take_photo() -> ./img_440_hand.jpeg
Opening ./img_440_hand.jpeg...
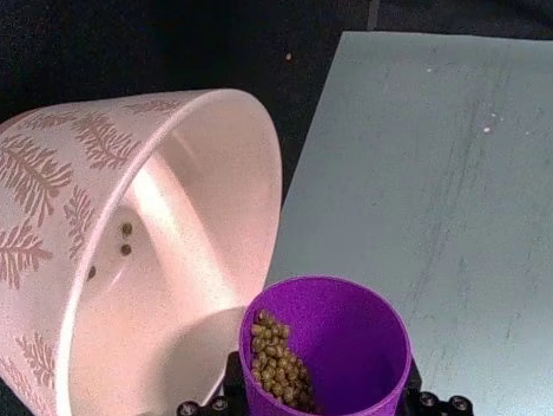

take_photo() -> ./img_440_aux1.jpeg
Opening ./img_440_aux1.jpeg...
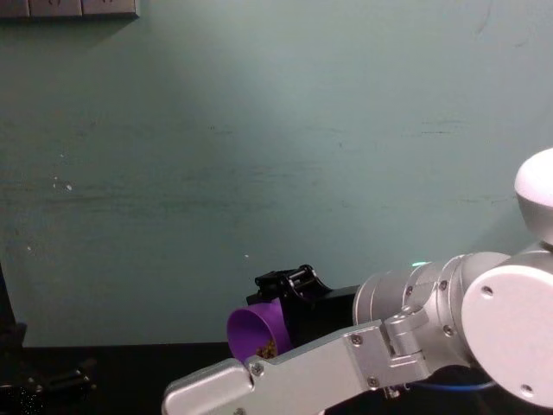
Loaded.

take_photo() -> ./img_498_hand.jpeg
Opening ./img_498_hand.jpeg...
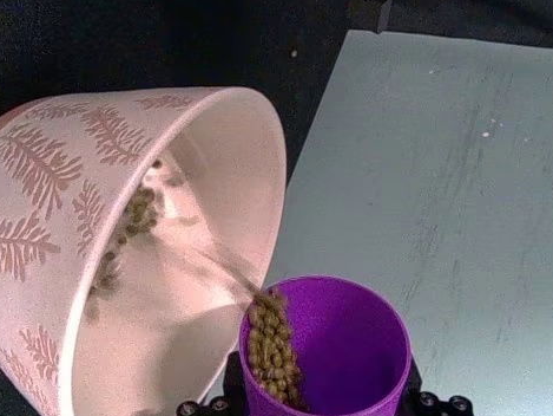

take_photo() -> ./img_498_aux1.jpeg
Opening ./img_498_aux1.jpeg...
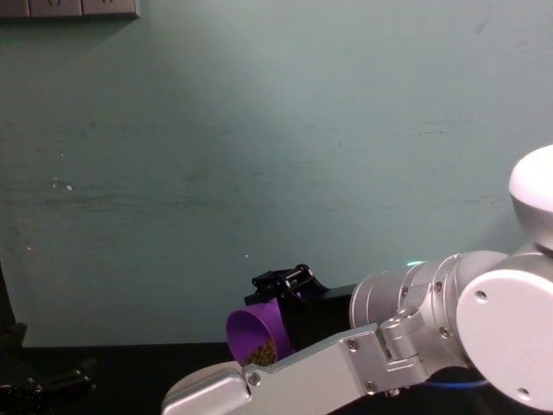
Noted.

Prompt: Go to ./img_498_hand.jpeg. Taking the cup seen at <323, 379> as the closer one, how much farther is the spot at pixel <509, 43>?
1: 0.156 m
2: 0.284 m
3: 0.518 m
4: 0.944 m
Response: 3: 0.518 m

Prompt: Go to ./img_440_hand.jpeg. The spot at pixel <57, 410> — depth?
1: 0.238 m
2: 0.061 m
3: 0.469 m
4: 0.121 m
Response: 4: 0.121 m

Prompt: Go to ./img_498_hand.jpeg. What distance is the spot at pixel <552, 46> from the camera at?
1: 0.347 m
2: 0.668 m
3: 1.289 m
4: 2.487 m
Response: 2: 0.668 m

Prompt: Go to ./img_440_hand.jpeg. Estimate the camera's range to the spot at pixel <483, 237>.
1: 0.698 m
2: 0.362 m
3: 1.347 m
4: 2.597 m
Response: 1: 0.698 m

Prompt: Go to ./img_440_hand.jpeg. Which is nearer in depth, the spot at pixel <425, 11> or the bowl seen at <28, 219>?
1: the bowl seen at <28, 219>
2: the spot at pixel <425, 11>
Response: 1: the bowl seen at <28, 219>

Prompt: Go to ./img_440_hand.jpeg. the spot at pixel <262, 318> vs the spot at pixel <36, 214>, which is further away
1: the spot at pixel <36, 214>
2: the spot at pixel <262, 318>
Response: 2: the spot at pixel <262, 318>

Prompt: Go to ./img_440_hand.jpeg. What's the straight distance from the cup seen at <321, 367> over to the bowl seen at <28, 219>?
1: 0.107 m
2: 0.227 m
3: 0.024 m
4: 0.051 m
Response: 1: 0.107 m

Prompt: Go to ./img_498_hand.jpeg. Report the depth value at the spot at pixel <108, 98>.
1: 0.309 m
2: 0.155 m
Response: 2: 0.155 m

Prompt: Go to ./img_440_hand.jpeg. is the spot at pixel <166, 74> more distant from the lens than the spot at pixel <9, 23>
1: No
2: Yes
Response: 2: Yes

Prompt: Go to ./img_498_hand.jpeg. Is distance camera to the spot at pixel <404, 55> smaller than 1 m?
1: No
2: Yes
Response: 2: Yes

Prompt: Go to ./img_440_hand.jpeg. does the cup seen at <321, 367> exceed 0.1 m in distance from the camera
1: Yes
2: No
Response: 1: Yes

